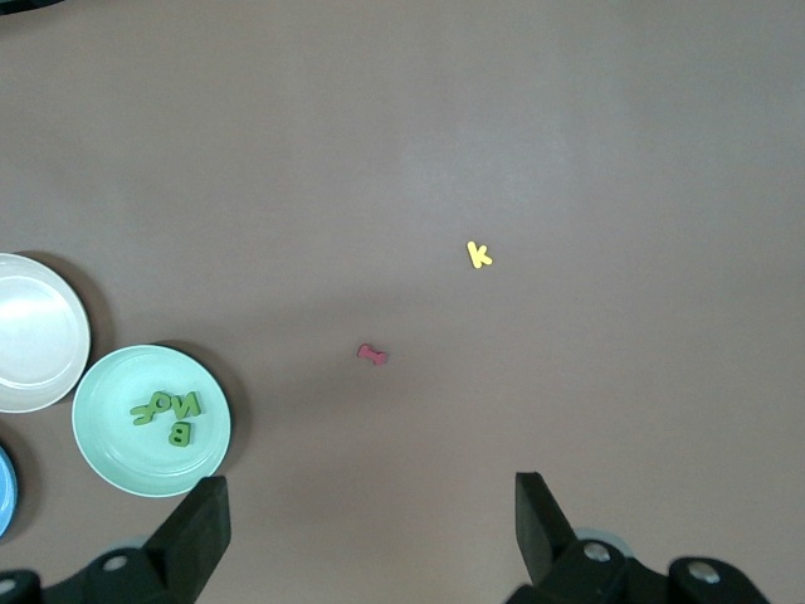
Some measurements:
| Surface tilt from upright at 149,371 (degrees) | 85° |
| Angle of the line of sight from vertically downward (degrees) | 8° |
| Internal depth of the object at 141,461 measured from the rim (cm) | 1.9 centimetres |
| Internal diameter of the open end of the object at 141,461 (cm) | 18.3 centimetres |
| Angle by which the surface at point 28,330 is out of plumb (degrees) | 88° |
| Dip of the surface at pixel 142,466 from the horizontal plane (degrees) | 18° |
